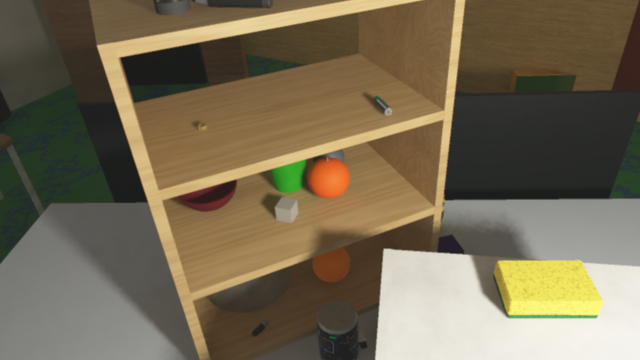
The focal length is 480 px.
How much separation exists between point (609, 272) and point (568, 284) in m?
0.093

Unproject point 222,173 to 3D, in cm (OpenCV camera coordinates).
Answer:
(-13.8, -0.9, 68.1)

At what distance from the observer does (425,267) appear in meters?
0.648

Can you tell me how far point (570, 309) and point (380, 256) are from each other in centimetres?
56.4

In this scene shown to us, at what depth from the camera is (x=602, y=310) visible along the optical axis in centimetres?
57.5

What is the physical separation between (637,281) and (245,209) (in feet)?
2.116

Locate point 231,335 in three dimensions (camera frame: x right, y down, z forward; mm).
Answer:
(-173, 304, 950)

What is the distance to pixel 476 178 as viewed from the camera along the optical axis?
159.2 cm

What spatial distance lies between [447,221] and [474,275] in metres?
0.590

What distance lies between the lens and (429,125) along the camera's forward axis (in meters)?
0.850

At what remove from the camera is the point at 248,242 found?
86.2 cm

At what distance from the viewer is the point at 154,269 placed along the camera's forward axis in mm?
1134

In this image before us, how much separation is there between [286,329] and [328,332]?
14.6cm

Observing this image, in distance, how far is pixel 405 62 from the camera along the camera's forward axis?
0.864 meters

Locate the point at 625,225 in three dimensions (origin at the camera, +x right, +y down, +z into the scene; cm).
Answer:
(74.0, 11.1, 116.0)

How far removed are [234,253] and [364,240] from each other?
398mm

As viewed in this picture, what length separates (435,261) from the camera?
65.7cm

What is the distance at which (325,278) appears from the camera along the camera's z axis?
3.330 ft
